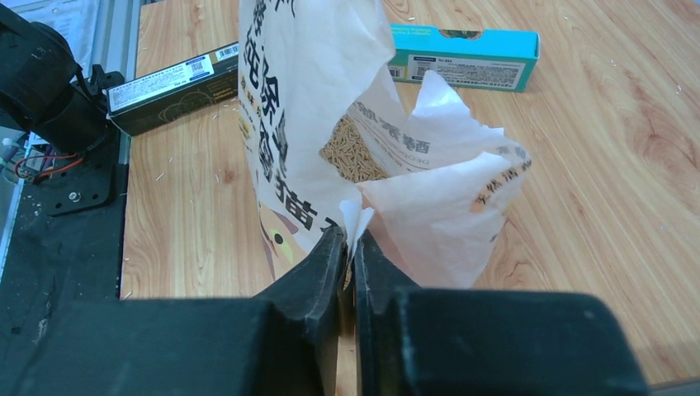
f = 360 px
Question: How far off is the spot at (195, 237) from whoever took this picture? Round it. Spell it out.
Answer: thirty-six centimetres

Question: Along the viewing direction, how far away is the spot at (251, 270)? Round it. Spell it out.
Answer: thirty-three centimetres

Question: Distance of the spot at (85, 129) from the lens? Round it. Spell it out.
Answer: thirty-eight centimetres

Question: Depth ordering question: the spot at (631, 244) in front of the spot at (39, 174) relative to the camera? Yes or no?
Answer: yes

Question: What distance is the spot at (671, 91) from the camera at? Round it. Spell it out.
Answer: thirty-seven centimetres

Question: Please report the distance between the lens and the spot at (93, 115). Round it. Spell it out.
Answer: thirty-nine centimetres

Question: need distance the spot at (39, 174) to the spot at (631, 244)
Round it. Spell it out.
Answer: sixty-one centimetres

